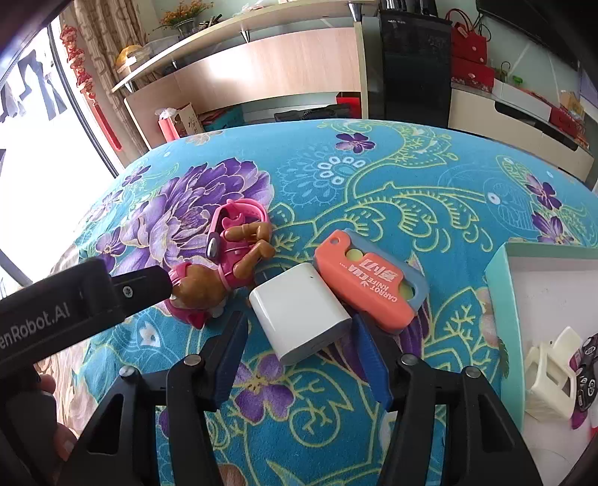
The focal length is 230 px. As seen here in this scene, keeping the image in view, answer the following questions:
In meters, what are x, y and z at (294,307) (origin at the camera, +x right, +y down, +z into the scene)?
(-0.002, 0.025, 0.114)

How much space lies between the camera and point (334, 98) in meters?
1.162

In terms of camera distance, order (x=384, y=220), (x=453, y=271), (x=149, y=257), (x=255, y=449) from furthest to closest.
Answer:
1. (x=149, y=257)
2. (x=384, y=220)
3. (x=453, y=271)
4. (x=255, y=449)

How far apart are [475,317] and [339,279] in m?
0.093

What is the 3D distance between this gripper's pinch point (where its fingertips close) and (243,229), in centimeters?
6.2

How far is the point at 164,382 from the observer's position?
0.065 metres

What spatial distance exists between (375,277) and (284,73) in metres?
1.348

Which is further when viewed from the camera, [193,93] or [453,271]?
[193,93]

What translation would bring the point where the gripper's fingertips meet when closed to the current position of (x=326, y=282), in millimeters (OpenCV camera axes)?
(15, -22, 0)

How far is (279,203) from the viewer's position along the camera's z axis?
7.53 inches

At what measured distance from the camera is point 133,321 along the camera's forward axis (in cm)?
14.7

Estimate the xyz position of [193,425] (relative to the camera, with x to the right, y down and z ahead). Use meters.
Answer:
(-0.029, 0.047, 0.046)

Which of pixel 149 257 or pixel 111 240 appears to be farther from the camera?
pixel 111 240

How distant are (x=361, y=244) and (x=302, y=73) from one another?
129.2cm

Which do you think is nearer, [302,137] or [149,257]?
[149,257]

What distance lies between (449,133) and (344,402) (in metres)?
0.315

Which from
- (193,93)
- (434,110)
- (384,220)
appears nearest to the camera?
(384,220)

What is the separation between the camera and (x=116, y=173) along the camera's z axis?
42.89 inches

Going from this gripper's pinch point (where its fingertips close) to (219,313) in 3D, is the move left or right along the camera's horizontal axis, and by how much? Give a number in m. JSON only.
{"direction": "left", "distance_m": 0.050}

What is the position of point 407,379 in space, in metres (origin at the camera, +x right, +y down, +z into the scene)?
(0.038, 0.043, 0.066)

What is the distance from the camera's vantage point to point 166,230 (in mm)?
200

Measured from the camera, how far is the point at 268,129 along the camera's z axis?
0.950 feet

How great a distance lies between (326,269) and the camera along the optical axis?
5.05 inches

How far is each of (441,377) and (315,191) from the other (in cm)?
16.4

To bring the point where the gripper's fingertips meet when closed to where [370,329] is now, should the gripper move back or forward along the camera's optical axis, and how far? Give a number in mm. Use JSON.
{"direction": "back", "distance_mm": 34}

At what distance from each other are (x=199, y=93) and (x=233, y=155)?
1428mm

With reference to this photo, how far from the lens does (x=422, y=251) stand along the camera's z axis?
0.469 feet
